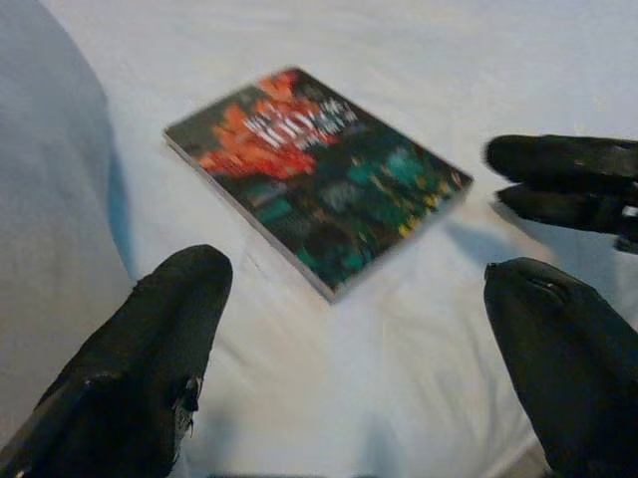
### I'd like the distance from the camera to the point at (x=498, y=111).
39.1 centimeters

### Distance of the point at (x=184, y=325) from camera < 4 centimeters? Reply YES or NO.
NO

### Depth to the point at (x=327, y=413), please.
22.1 centimeters

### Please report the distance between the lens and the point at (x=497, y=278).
9.6 centimeters

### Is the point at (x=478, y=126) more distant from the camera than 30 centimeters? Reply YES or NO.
YES

